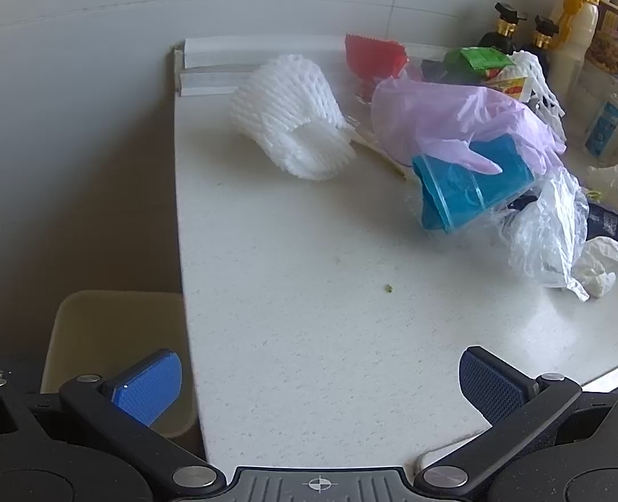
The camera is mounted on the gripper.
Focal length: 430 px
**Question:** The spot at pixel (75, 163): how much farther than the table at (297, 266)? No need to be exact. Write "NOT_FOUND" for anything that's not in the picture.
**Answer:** 20cm

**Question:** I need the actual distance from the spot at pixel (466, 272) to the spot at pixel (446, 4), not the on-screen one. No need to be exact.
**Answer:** 38cm

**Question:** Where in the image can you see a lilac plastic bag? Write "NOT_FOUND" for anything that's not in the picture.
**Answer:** (457, 120)

